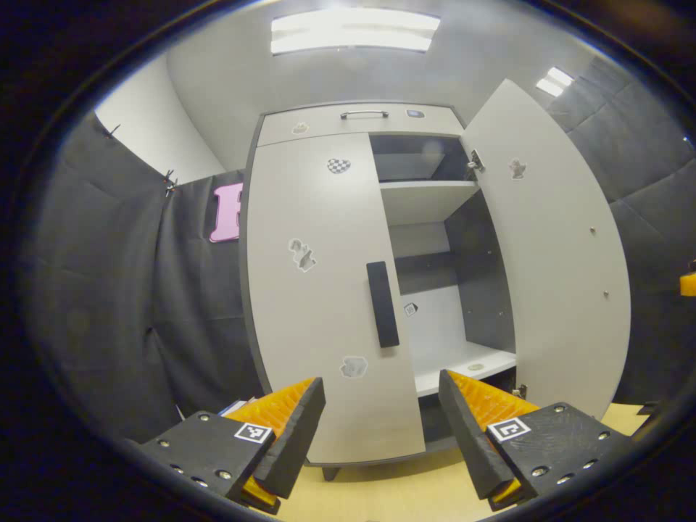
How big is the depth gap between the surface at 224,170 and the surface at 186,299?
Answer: 170.0 cm.
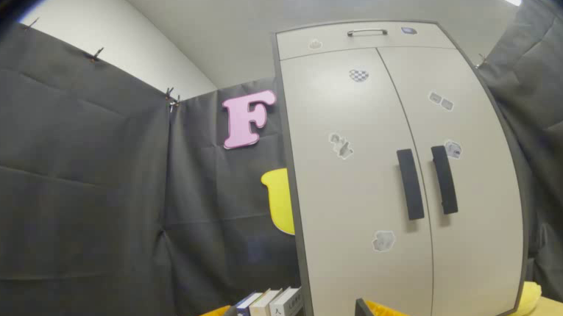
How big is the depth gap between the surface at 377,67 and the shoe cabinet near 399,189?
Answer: 9.1 cm.
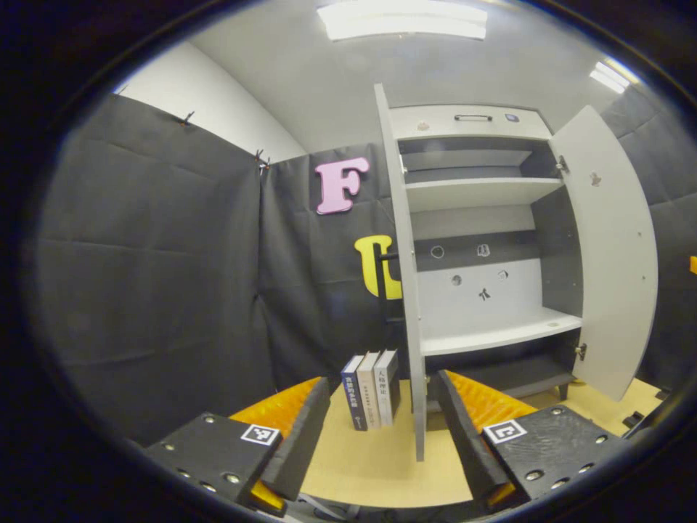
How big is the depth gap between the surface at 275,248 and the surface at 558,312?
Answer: 69.1 cm.
